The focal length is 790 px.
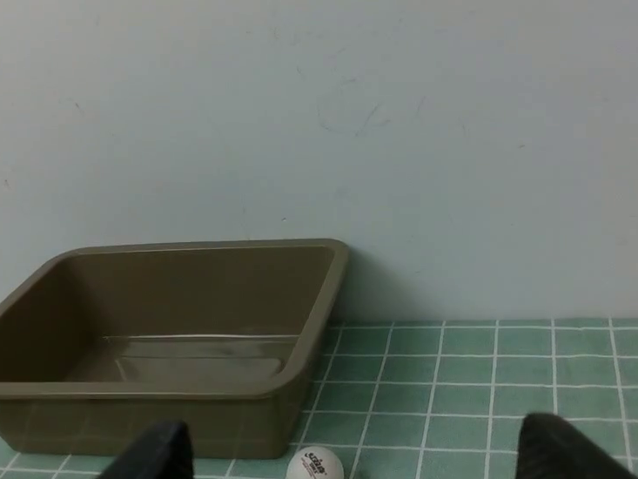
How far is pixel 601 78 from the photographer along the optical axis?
23.71 inches

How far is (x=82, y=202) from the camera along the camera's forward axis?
764 mm

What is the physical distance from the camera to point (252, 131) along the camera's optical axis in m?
0.688

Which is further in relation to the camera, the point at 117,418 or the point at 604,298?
the point at 604,298

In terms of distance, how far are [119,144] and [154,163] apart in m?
0.035

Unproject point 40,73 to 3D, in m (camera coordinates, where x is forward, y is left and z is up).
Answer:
(0.706, 0.245, 0.146)

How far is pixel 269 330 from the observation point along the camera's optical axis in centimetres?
74.8

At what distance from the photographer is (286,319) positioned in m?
0.740

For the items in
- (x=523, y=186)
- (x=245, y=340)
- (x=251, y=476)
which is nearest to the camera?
(x=251, y=476)

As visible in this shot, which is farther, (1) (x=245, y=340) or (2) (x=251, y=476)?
(1) (x=245, y=340)

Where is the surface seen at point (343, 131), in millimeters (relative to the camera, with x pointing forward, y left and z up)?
(671, -21, 91)

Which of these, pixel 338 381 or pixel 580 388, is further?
pixel 338 381

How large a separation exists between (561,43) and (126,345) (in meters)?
0.484

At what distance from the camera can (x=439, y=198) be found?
0.679 m

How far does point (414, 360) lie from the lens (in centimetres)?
68.2

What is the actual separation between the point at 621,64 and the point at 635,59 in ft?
0.033

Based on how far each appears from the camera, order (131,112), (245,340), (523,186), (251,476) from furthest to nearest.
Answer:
(245,340) → (131,112) → (523,186) → (251,476)

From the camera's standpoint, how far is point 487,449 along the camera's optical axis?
1.873ft

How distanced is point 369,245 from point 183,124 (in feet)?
0.647

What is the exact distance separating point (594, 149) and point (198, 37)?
0.333 meters

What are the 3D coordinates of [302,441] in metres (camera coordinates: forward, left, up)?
(0.611, 0.013, -0.158)

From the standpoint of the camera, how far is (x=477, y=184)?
2.182 ft

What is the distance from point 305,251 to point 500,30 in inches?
9.81
